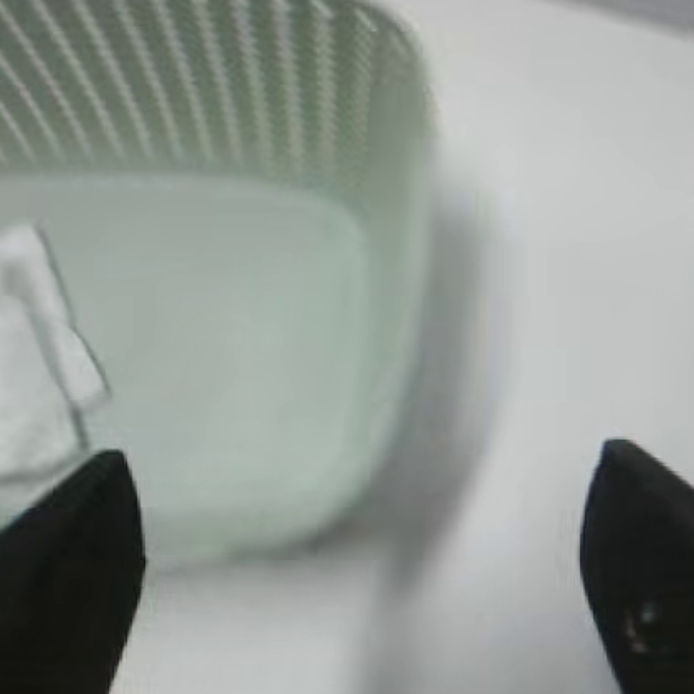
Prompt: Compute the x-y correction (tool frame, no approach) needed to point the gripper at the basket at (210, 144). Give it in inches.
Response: Left 1.8 inches, up 0.9 inches.

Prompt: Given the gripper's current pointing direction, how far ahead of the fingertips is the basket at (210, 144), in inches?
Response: Roughly 6.6 inches.

